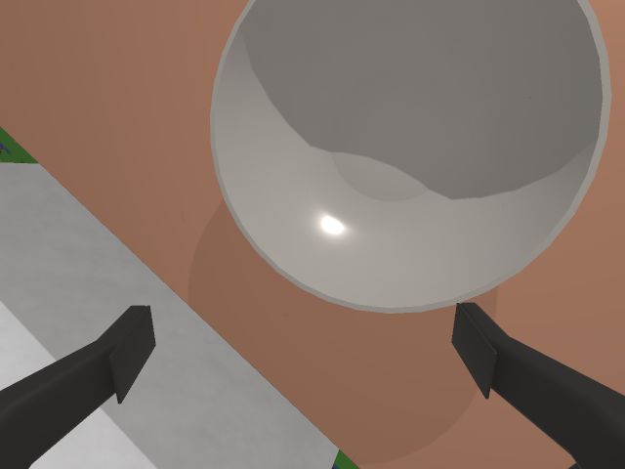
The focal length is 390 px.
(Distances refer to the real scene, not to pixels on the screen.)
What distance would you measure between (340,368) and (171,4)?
0.280 m

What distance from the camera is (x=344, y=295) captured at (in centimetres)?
20.9

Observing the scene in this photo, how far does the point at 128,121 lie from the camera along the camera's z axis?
30.0 cm

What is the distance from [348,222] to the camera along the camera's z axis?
9.63 inches

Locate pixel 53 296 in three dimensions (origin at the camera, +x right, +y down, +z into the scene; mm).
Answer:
(-418, 100, 633)

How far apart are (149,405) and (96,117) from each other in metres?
0.447

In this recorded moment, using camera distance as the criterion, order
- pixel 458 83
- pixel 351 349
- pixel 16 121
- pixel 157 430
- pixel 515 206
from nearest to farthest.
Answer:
pixel 515 206 < pixel 458 83 < pixel 351 349 < pixel 16 121 < pixel 157 430

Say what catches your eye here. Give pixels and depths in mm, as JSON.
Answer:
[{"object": "bowl", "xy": [407, 141], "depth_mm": 233}]

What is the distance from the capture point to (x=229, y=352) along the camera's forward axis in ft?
2.560

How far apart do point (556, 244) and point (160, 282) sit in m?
0.760

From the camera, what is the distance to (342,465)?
1.179m

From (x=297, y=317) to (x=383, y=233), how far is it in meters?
0.089

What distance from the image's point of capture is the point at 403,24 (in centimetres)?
21.8

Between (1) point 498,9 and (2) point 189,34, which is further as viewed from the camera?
(2) point 189,34

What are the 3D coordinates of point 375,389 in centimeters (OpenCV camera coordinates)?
(4.3, 10.5, 26.5)

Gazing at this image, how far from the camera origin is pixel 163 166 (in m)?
0.295

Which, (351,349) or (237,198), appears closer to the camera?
(237,198)

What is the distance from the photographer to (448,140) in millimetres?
226
